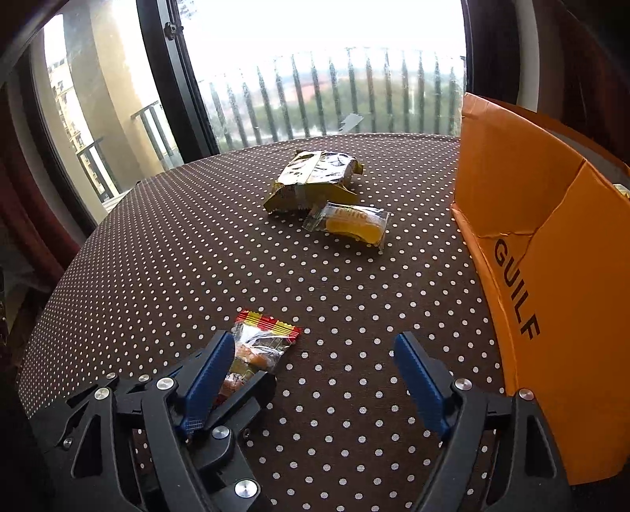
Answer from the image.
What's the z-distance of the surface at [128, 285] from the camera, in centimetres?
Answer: approximately 20.3 cm
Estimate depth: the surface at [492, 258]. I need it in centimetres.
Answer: approximately 13.5 cm
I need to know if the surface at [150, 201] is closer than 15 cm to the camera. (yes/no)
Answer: no
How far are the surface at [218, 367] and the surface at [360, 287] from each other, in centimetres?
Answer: approximately 10.7 cm
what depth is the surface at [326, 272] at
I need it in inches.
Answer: approximately 7.0 in
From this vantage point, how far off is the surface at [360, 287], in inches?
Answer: approximately 6.4 in
